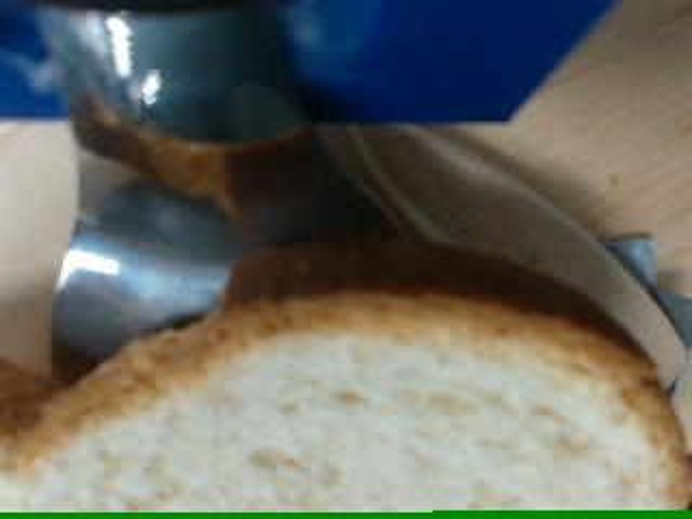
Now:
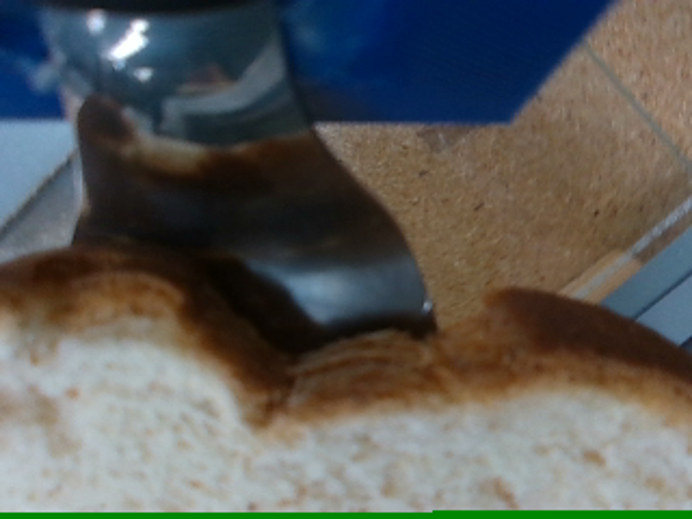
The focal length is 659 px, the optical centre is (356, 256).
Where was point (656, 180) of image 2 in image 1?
out of view
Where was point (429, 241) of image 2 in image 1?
out of view
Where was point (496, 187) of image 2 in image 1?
out of view
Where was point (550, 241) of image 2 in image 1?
out of view
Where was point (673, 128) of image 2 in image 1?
out of view
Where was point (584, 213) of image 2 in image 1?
out of view
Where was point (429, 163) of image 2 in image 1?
out of view
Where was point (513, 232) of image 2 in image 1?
out of view
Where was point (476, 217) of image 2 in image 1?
out of view
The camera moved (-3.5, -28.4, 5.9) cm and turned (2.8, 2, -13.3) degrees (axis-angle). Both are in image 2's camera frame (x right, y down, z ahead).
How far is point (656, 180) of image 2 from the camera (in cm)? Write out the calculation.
Match in image 1: out of view, so can't triangulate
Estimated depth ≈ 24.6 cm
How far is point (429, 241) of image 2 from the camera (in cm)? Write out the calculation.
Match in image 1: out of view, so can't triangulate
Estimated depth ≈ 25.2 cm
